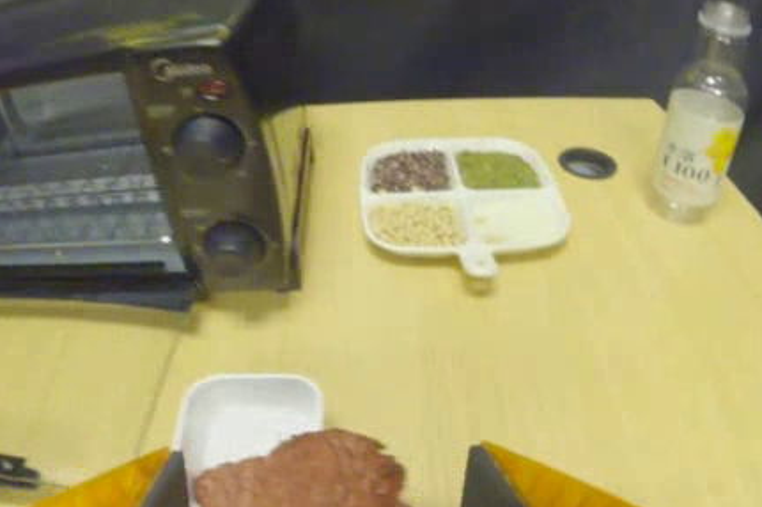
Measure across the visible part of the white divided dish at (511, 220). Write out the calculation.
Real size ≈ 16.0 cm
Edge pixels: (362, 211), (564, 204)
Apparent size = √((564 - 362)² + (211 - 204)²) = 202 px
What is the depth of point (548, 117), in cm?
59.4
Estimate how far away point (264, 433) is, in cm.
27.1
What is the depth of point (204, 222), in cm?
31.9
